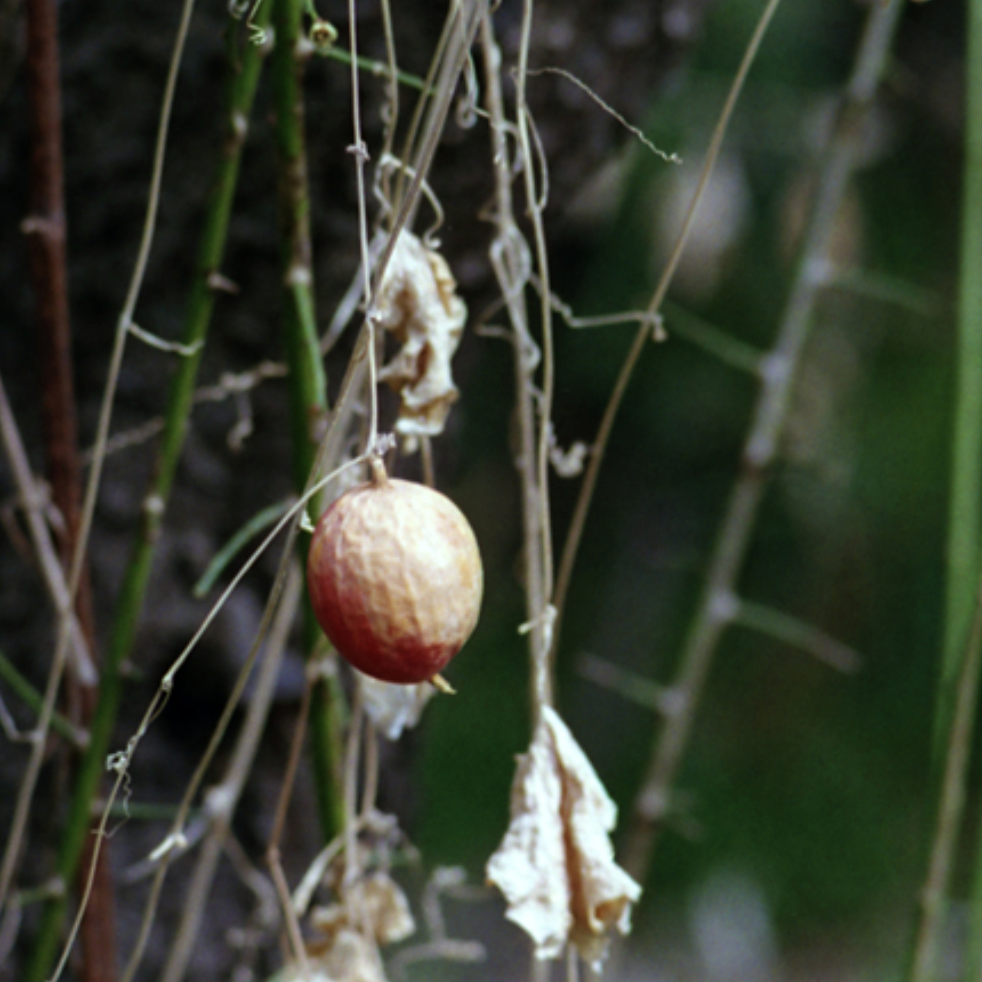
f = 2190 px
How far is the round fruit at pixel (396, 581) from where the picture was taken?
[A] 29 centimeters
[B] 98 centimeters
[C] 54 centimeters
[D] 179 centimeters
C

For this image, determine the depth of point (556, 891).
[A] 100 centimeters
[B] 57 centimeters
B

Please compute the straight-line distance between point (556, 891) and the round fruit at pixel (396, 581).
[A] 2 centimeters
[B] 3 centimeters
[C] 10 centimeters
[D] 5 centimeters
C

